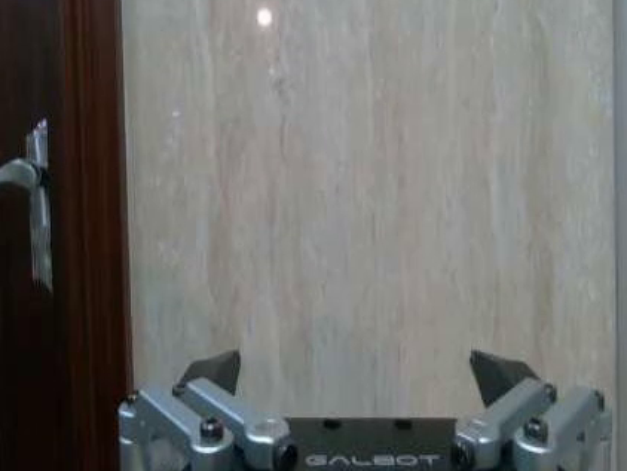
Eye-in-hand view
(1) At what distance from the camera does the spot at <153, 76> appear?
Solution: The spot at <153, 76> lies at roughly 0.475 m from the camera.
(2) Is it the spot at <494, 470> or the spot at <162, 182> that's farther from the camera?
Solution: Of the two, the spot at <494, 470> and the spot at <162, 182>, the farther is the spot at <162, 182>.
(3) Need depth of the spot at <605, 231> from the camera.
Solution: The camera sees the spot at <605, 231> at a depth of 0.514 m.
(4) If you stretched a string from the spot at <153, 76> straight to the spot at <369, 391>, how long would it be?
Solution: The distance of the spot at <153, 76> from the spot at <369, 391> is about 0.326 m.
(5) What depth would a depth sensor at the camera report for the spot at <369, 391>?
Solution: The spot at <369, 391> sits 0.508 m from the camera.
